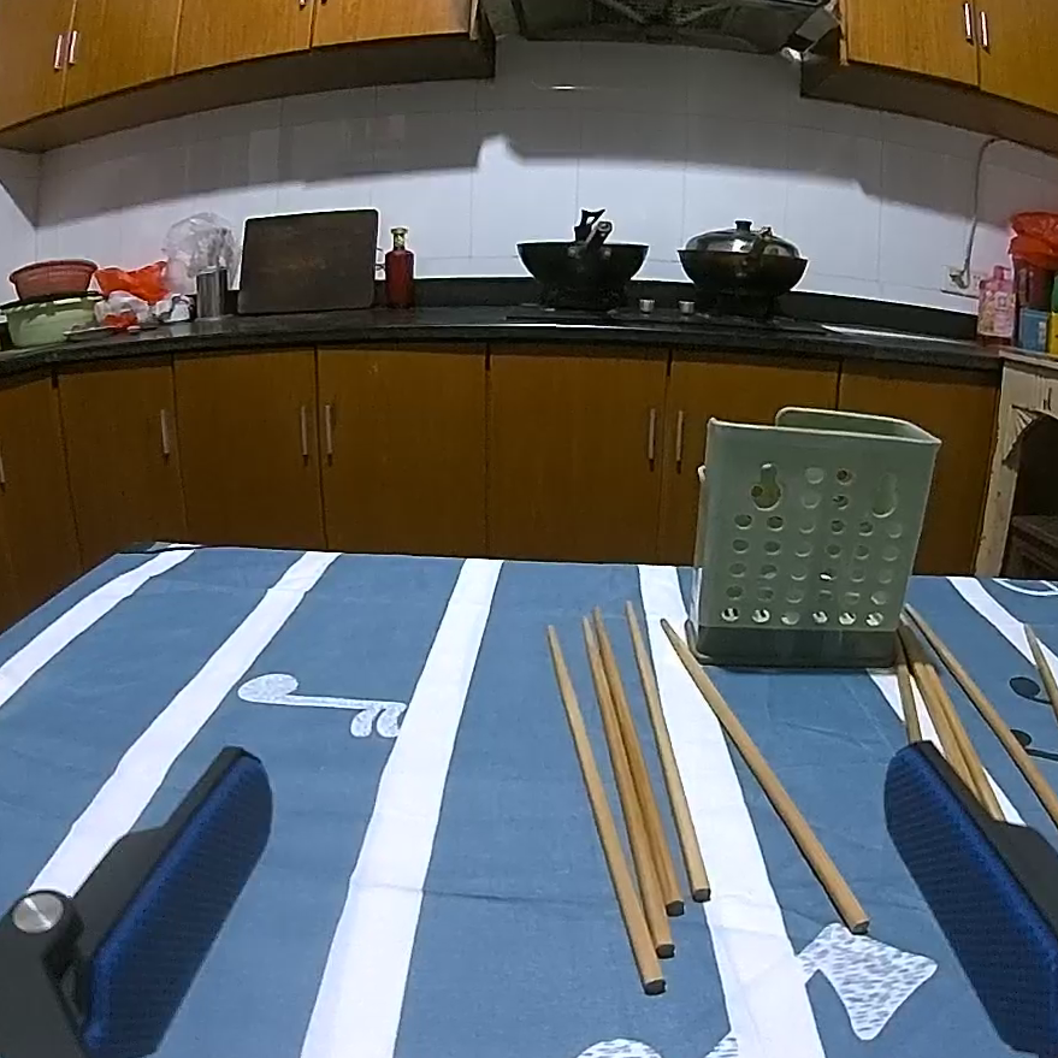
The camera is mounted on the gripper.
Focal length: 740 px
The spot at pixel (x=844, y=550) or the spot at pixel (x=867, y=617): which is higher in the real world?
the spot at pixel (x=844, y=550)
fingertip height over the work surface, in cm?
roughly 13.0 cm
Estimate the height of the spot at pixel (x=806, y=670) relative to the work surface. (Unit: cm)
roughly 0.0 cm
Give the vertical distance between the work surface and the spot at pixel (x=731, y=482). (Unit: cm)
roughly 11.0 cm
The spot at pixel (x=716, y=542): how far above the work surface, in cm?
roughly 7.4 cm
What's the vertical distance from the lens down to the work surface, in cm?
roughly 20.7 cm
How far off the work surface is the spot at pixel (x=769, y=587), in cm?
roughly 4.9 cm
